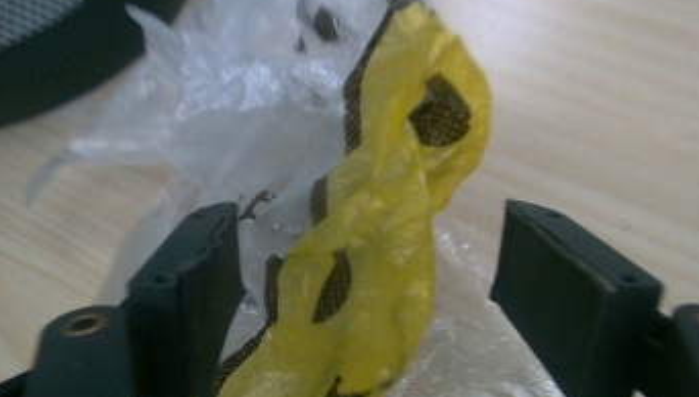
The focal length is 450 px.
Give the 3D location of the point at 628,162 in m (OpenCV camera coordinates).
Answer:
(0.107, -0.014, 0.176)

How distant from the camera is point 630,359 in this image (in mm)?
70

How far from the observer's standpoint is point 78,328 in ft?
0.199

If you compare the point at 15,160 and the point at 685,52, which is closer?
the point at 15,160

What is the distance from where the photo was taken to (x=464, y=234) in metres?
0.161

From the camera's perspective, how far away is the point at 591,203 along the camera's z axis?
168 mm

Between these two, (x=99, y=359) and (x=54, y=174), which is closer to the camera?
(x=99, y=359)

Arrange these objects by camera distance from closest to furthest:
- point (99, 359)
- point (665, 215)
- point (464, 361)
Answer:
1. point (99, 359)
2. point (464, 361)
3. point (665, 215)

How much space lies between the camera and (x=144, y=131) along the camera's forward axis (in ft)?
0.572

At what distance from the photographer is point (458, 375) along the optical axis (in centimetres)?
13.9

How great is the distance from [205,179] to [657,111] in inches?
7.24

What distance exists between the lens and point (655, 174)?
0.173m

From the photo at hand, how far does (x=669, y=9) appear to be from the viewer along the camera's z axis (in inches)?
8.47

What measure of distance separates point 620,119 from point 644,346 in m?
0.145

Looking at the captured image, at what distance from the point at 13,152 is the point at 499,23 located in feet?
0.725

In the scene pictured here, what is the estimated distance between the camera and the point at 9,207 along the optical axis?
164 millimetres

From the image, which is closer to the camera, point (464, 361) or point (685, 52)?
point (464, 361)

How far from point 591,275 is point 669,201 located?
127 mm

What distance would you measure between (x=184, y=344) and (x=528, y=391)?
11.2 centimetres

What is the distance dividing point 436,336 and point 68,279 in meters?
0.129

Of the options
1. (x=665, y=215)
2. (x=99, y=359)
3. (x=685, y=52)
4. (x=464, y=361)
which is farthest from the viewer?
(x=685, y=52)

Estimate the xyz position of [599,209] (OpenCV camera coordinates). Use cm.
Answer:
(9.1, 0.4, 16.6)

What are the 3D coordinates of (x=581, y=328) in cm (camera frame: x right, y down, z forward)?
(3.7, 2.1, 7.3)
